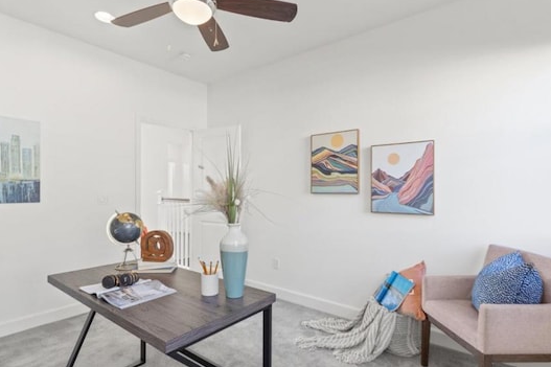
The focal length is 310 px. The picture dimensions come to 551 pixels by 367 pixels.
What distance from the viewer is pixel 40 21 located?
2.73m

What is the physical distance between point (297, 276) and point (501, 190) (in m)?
2.03

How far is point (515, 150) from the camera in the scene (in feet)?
7.44

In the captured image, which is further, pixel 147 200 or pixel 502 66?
pixel 147 200

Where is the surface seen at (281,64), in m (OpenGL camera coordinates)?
(0.07, 1.37, -3.60)

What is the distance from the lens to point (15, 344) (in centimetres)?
238

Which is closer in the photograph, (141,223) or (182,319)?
(182,319)

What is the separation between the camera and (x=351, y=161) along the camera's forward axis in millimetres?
3018

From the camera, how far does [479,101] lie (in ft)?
7.91

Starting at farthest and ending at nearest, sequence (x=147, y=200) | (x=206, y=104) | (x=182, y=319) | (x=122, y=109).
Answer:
(x=147, y=200) > (x=206, y=104) > (x=122, y=109) > (x=182, y=319)

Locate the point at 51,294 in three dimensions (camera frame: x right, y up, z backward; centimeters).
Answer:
(-214, -106, -283)

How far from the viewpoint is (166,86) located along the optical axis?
388cm

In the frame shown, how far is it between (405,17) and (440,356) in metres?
2.80

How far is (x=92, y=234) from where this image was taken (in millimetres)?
3127

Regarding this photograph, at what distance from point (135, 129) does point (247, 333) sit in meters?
2.54

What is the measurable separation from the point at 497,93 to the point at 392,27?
3.52ft

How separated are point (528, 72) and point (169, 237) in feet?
8.96

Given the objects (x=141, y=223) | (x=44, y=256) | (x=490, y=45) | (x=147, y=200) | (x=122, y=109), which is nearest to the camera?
(x=141, y=223)

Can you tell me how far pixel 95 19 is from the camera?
2.70 m

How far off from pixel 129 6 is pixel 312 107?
190 cm

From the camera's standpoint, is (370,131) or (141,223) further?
(370,131)

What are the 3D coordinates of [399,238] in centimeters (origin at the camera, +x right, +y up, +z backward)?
(110, -49, -274)

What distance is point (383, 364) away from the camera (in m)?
2.20
